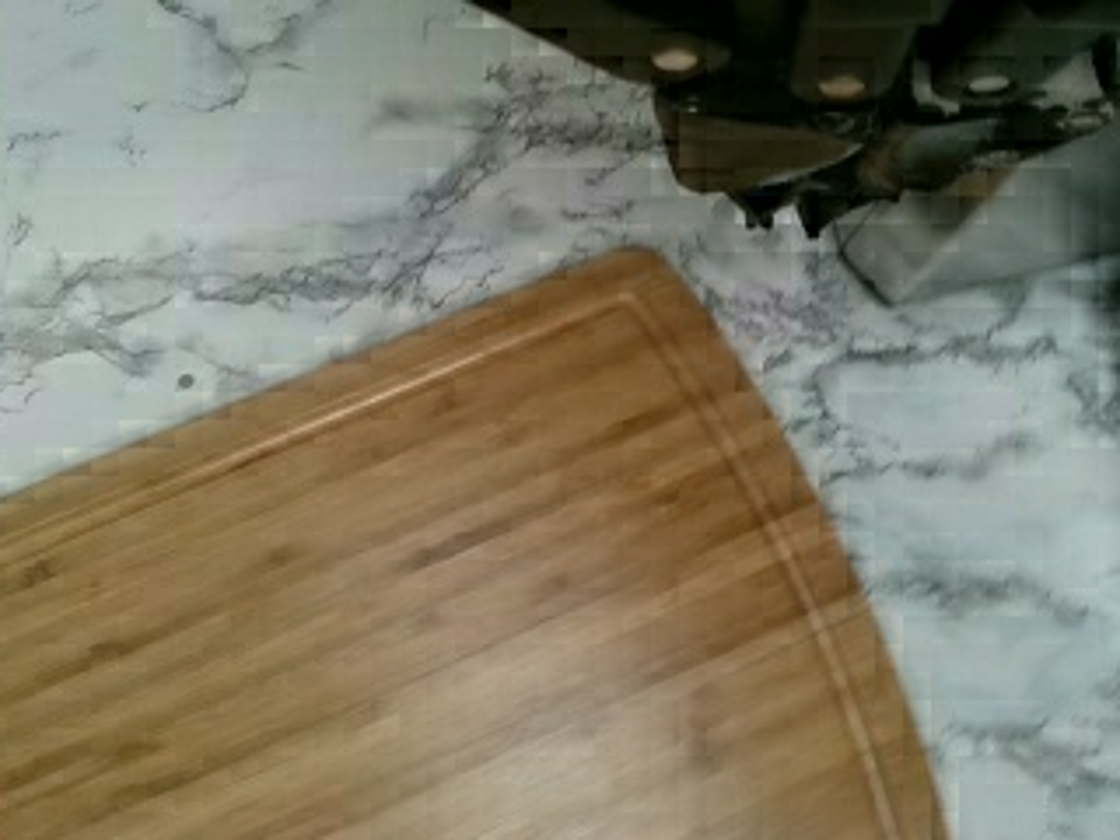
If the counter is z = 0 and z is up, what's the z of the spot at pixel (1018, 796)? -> It's 0.0 centimeters up.
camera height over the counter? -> The camera is at 42.8 centimeters.
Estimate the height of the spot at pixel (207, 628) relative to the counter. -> Its height is 1.8 centimeters.
